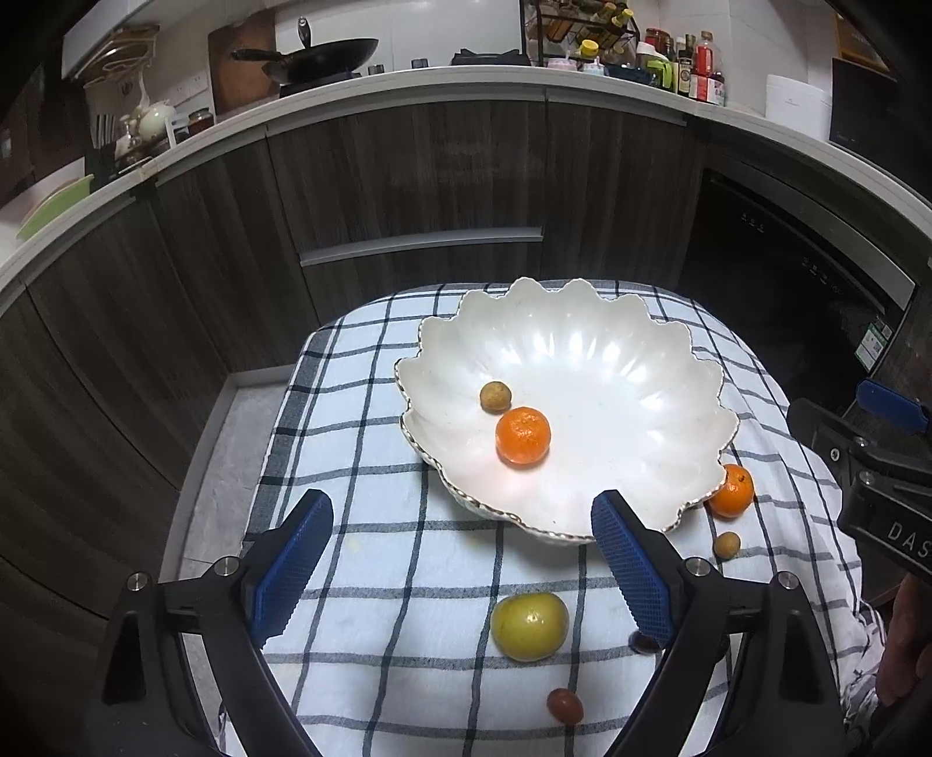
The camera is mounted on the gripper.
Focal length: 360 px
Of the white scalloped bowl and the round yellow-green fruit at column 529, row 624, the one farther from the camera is the white scalloped bowl.
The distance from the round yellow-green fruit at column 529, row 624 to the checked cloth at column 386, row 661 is 101 mm.
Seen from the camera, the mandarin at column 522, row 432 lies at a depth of 265 mm.
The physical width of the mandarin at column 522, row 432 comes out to 43 mm.
